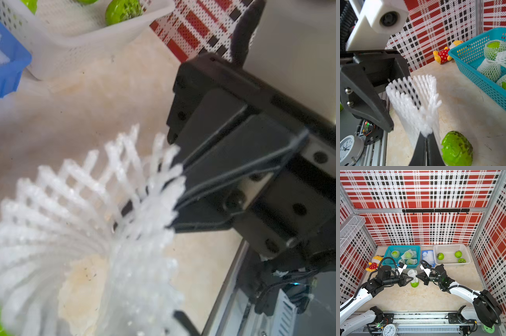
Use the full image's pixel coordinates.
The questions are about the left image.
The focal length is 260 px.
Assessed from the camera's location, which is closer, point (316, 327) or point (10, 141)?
point (10, 141)

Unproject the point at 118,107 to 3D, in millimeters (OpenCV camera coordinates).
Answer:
(-89, -99, 460)

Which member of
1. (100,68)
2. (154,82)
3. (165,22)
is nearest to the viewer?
(100,68)

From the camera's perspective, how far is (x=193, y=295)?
1.227 ft

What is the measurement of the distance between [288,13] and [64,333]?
120mm

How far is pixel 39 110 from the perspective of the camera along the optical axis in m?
0.352

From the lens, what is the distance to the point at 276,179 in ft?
0.500

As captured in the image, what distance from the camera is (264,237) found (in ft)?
0.538

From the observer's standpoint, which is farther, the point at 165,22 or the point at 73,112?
the point at 165,22

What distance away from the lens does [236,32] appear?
161 millimetres

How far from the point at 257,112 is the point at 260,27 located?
37mm

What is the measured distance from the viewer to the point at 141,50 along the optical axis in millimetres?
591

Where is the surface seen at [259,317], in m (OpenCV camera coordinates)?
(0.128, 0.207, 0.425)

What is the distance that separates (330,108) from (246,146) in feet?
0.152

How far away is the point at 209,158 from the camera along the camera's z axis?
121 millimetres

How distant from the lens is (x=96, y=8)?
546 mm

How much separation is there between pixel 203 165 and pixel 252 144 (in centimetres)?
2.3

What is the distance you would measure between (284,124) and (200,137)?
0.037 metres

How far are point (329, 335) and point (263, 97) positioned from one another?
51.8cm

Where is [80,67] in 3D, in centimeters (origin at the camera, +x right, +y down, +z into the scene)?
(-15.4, -16.4, 44.4)

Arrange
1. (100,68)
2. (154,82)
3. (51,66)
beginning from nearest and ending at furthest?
(51,66)
(100,68)
(154,82)

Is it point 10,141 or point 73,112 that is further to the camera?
point 73,112

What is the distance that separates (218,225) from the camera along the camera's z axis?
0.160 m
